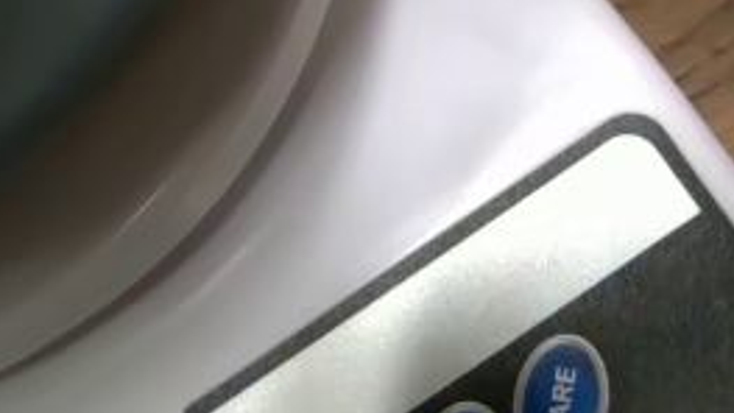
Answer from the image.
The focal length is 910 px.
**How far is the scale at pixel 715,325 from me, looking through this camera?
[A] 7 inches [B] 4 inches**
[B] 4 inches

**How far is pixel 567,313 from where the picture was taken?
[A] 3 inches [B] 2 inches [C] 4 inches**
[C] 4 inches

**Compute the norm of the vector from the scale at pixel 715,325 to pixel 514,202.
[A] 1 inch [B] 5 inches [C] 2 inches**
[A] 1 inch

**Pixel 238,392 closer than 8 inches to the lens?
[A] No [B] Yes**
[B] Yes

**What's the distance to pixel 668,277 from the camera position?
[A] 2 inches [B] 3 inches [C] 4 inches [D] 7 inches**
[C] 4 inches

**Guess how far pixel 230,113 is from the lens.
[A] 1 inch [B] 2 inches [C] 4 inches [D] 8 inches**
[C] 4 inches

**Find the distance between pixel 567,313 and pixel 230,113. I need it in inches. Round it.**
2 inches.

